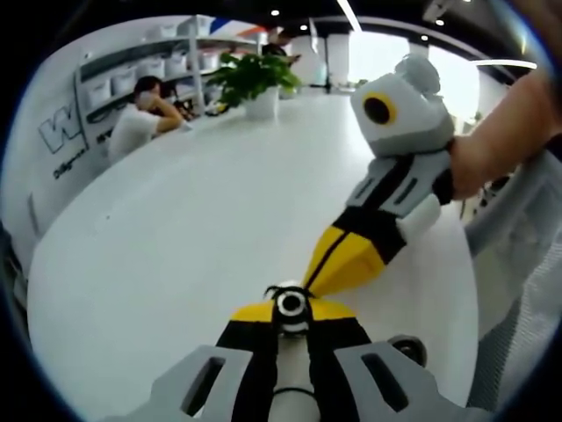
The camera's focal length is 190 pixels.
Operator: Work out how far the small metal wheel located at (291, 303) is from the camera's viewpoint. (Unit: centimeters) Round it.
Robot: Maybe 12 cm.
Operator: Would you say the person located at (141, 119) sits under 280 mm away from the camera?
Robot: no
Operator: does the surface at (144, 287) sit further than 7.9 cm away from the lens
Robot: yes
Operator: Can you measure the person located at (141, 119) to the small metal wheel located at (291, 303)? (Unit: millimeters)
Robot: Approximately 1145 mm.
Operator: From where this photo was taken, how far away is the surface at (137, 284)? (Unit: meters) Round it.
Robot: 0.15 m from the camera.
